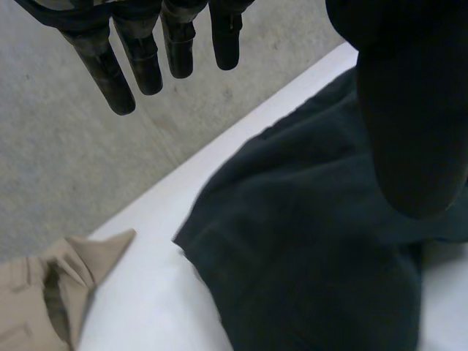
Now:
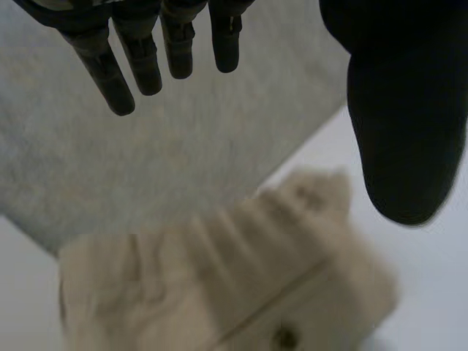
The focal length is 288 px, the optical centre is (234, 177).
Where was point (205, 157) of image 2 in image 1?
[45, 198]
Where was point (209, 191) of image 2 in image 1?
[48, 229]
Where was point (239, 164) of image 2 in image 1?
[82, 205]
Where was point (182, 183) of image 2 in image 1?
[18, 221]
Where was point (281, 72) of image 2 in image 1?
[130, 126]
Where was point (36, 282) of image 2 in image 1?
out of view
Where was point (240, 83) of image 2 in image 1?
[87, 133]
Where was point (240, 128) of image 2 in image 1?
[85, 173]
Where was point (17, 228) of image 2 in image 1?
out of view
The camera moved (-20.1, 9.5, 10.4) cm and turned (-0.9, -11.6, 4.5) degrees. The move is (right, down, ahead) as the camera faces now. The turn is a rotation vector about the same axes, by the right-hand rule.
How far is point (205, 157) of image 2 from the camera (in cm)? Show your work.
Match in image 1: (45, 198)
Lens distortion: small
Without the rotation = (45, 198) rotated by (0.9, 11.6, -4.5) degrees = (121, 203)
Parallax in x = 121 - 205 = -84 px
Pixels from centre = 121 - 234 = -113 px
Depth = (focal length * move right - pixels from centre * move ahead) / parallax = (288 * (-20.1) - (-113) * 10.4) / (-84) = (-5788.8 - (-1175.2)) / (-84) = -4613.6 / (-84) = 54.9 cm
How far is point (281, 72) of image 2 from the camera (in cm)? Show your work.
Match in image 1: (130, 126)
Lens distortion: small
Without the rotation = (130, 126) rotated by (0.9, 11.6, -4.5) degrees = (188, 130)
Parallax in x = 188 - 281 = -93 px
Pixels from centre = 188 - 234 = -46 px
Depth = (focal length * move right - pixels from centre * move ahead) / parallax = (288 * (-20.1) - (-46) * 10.4) / (-93) = (-5788.8 - (-478.4)) / (-93) = -5310.4 / (-93) = 57.1 cm
